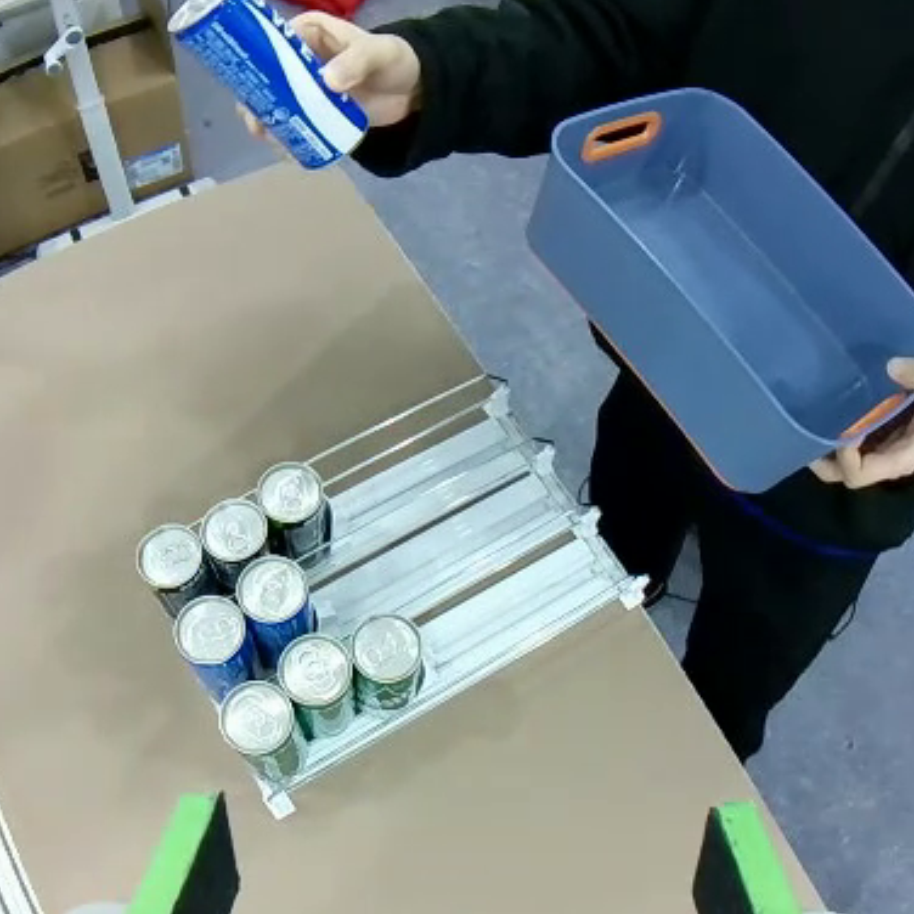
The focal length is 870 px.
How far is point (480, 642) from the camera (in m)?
0.76
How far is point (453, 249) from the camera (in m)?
2.04
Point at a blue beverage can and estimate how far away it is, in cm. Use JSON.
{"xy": [212, 625], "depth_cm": 60.4}
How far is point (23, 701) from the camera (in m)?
0.71
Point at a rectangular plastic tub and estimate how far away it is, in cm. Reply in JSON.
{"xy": [708, 256], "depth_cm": 63.3}
